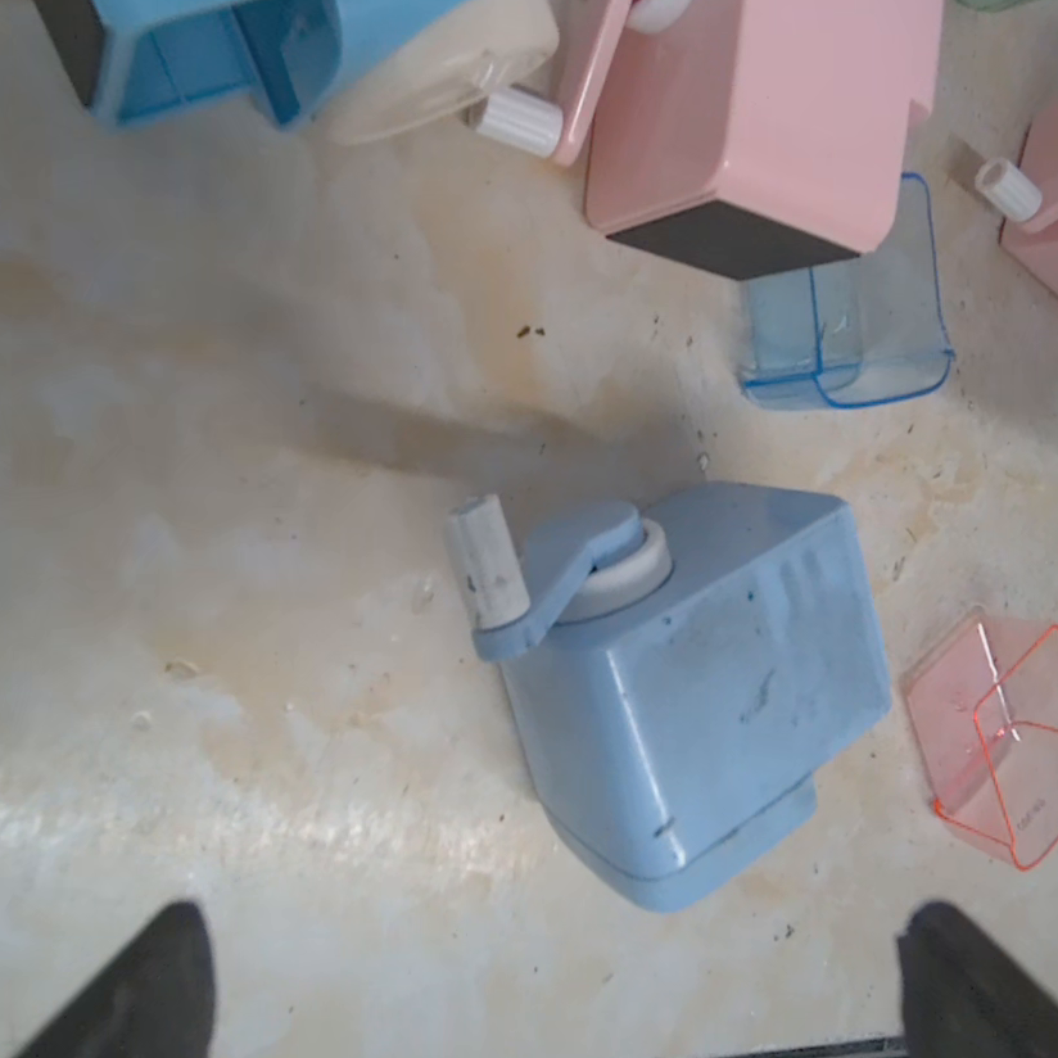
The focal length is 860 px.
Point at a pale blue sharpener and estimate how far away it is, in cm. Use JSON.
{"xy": [699, 692], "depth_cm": 16.9}
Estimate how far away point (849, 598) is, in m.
0.188
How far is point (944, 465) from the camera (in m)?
0.284
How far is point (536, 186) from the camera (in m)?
0.203
